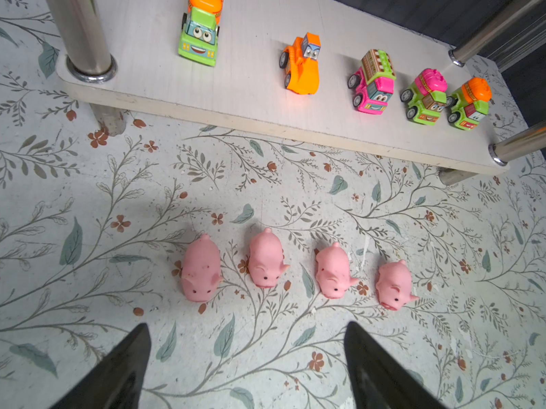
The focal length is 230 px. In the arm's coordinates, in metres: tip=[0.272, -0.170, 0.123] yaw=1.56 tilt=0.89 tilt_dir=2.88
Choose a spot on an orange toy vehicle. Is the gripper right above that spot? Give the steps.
Orange toy vehicle: at (298, 60)
Spot straight below the gripper: (204, 322)
Gap right in the picture ~ 0.055 m
Gap up in the picture ~ 0.198 m
Picture right, in the arm's axes = (cos(yaw), sin(yaw)) = (cos(1.56), sin(1.56)) = (0.011, 1.000)
Picture up, in the arm's axes = (-sin(yaw), cos(yaw)) = (-1.000, 0.011)
Move = gap right * picture right + gap up * picture up = 0.055 * (0.011, 1.000) + 0.198 * (-1.000, 0.011) = (-0.197, 0.057) m
Target = tip + move = (0.272, -0.170) + (-0.197, 0.057) = (0.075, -0.113) m
Length of the move = sqrt((-0.197)**2 + 0.057**2) = 0.205 m
Lined up (within 0.02 m)? 0.205 >= 0.02, so no
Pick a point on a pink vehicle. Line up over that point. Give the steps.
Pink vehicle: at (370, 82)
Spot straight below the gripper: (204, 322)
Gap right in the picture ~ 0.133 m
Gap up in the picture ~ 0.197 m
Picture right, in the arm's axes = (cos(yaw), sin(yaw)) = (cos(1.56), sin(1.56)) = (0.011, 1.000)
Picture up, in the arm's axes = (-sin(yaw), cos(yaw)) = (-1.000, 0.011)
Move = gap right * picture right + gap up * picture up = 0.133 * (0.011, 1.000) + 0.197 * (-1.000, 0.011) = (-0.196, 0.135) m
Target = tip + move = (0.272, -0.170) + (-0.196, 0.135) = (0.076, -0.035) m
Length of the move = sqrt((-0.196)**2 + 0.135**2) = 0.238 m
Lined up before the move (within 0.02 m)? 0.238 >= 0.02, so no
